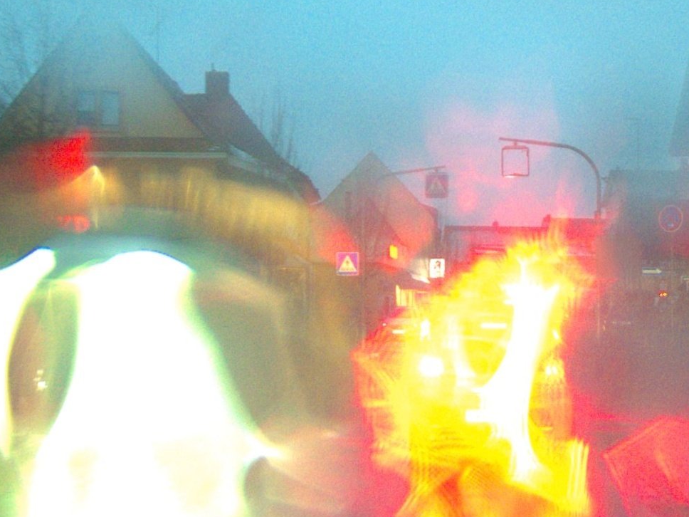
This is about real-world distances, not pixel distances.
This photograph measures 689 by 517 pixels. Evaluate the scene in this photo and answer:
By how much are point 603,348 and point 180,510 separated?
24.9m

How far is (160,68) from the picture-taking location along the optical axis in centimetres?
4662

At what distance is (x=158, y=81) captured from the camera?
154ft

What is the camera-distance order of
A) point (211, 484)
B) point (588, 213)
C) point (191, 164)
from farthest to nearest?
point (191, 164)
point (588, 213)
point (211, 484)

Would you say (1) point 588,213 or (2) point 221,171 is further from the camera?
(2) point 221,171

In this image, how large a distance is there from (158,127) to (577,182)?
20286 mm

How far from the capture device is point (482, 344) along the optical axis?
11.0 meters

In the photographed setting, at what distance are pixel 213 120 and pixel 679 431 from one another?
46.3 m

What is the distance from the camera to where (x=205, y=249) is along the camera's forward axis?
46.4 metres

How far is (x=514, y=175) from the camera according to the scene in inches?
1282

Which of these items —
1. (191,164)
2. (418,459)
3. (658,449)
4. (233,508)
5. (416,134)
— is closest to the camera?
(233,508)

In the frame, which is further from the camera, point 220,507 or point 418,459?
point 418,459

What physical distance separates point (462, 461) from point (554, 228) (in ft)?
72.6

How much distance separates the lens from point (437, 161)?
39377 millimetres

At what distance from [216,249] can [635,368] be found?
20.0 m

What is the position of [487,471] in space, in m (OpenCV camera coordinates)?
(1.36, 1.94, 10.86)

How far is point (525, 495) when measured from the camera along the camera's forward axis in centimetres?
1088

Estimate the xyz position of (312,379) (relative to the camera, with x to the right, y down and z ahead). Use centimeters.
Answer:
(-107, 397, 3960)

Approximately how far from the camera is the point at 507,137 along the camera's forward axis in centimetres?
3267

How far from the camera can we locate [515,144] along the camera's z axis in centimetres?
3259

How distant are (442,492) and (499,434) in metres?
0.76

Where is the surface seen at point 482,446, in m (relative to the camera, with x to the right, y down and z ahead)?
(1.32, 1.72, 10.89)

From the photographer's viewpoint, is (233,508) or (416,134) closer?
(233,508)
